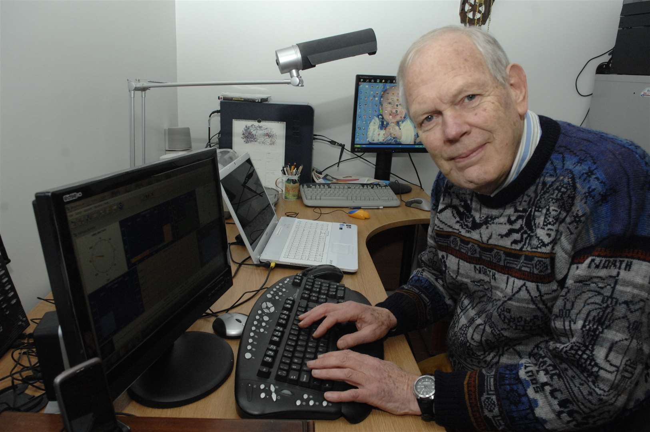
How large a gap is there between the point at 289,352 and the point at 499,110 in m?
0.61

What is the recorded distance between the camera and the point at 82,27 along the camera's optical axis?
1.16 m

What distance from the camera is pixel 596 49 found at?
2.09m

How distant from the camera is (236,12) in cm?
194

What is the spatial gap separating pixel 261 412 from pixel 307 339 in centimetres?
18

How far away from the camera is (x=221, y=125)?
6.15 feet

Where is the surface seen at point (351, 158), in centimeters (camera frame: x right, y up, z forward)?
(14, 30, 220)

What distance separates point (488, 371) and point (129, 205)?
0.67m

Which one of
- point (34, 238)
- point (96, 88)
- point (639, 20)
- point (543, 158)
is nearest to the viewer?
point (543, 158)

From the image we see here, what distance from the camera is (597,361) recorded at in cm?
68

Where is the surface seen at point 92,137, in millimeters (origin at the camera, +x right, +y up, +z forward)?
(-684, 233, 1232)

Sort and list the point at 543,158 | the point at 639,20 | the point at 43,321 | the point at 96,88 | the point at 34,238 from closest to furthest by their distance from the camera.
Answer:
the point at 43,321 < the point at 543,158 < the point at 34,238 < the point at 96,88 < the point at 639,20

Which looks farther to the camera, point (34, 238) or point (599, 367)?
point (34, 238)

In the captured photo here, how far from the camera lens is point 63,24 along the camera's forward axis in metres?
1.08

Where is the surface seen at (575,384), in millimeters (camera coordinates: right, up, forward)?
(415, -278, 692)

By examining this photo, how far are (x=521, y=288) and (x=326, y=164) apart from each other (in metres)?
1.46

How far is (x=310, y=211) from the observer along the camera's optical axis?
1.71 m

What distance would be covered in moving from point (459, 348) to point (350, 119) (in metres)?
1.39

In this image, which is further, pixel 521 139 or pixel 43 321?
pixel 521 139

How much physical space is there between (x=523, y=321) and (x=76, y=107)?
4.06 feet

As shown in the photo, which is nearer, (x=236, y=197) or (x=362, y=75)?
(x=236, y=197)

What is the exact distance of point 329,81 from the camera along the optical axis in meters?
2.07

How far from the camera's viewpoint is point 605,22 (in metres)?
2.05
